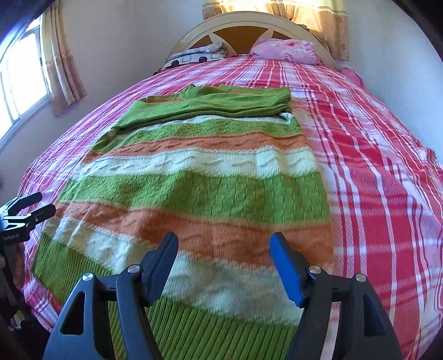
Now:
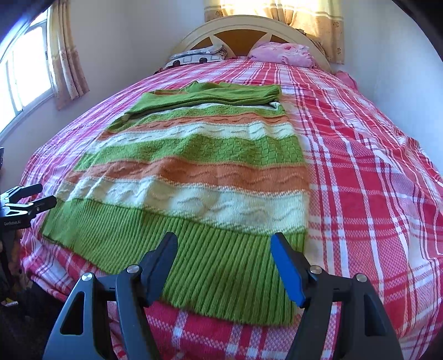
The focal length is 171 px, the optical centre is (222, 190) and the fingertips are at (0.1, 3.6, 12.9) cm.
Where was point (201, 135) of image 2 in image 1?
[192, 171]
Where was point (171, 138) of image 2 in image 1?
[156, 173]
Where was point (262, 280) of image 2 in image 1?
out of view
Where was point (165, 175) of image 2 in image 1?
[145, 236]
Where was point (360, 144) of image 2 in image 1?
[390, 174]
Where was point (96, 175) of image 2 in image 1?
[76, 216]
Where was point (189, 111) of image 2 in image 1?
[180, 129]
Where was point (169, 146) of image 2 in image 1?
[152, 186]
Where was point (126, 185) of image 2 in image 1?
[106, 239]
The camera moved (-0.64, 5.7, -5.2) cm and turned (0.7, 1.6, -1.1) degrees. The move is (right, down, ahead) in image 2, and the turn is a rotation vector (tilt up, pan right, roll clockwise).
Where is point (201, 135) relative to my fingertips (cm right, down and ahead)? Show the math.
Same point in image 1: (192, 171)
Lens distortion: too large to triangulate
Estimated depth ≈ 22.3 cm
Right of the camera ≈ -2.8 cm
Down from the camera ≈ -7.5 cm
Offset = (right, down, depth) − fingertips = (-2.8, -7.5, 22.3) − (0.1, 3.6, 12.9) = (-2.9, -11.1, 9.4) cm
Is that point where the fingertips would close? no
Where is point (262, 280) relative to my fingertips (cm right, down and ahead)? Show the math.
Same point in image 1: out of view, so can't triangulate
Estimated depth ≈ 11.1 cm
Right of the camera ≈ 3.0 cm
Down from the camera ≈ 6.7 cm
Offset = (right, down, depth) − fingertips = (3.0, 6.7, 11.1) − (0.1, 3.6, 12.9) = (2.9, 3.1, -1.8) cm
Is that point where the fingertips would close? no
